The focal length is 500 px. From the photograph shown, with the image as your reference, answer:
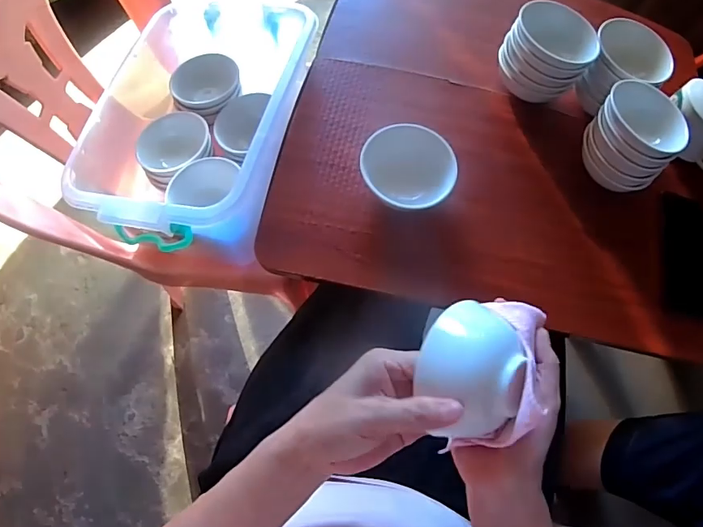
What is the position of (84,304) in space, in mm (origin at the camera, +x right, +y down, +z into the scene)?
(-639, 78, 1070)

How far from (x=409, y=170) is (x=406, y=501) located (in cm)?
32.7

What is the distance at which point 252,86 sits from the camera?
2.240ft

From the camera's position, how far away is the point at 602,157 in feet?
1.664

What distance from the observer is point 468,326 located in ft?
1.053

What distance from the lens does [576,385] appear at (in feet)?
3.447

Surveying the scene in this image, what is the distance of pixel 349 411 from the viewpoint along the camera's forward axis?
30.5 centimetres

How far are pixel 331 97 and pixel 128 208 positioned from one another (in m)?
0.276

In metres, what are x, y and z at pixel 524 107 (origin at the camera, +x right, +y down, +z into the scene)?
(0.217, -0.206, 0.594)

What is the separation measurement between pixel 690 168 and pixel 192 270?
70.9 centimetres

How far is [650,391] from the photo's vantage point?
3.252ft

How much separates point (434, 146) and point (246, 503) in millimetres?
389

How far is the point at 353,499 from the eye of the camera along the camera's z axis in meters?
0.404

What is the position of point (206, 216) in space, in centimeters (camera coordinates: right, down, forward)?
(-14.2, -4.9, 47.7)

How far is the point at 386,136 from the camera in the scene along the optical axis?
51.6 cm

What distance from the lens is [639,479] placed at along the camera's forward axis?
492mm
